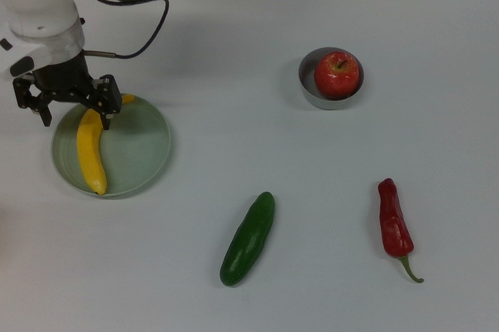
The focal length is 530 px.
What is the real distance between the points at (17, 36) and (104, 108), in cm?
17.9
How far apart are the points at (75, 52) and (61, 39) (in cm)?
3.4
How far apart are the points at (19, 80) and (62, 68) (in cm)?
9.8
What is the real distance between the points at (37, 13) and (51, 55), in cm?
6.5
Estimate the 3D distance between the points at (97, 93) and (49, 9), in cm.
19.8
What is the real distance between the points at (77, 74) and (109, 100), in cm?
6.8
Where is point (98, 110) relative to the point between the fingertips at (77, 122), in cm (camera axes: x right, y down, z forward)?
4.7, -1.5, -4.4
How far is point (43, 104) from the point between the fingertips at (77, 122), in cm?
6.7
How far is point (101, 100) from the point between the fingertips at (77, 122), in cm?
6.8
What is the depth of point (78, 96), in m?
0.791
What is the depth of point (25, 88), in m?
0.788
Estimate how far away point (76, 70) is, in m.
0.746
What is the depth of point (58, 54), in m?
0.698
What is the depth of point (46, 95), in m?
0.793
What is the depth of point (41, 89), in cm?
78.9
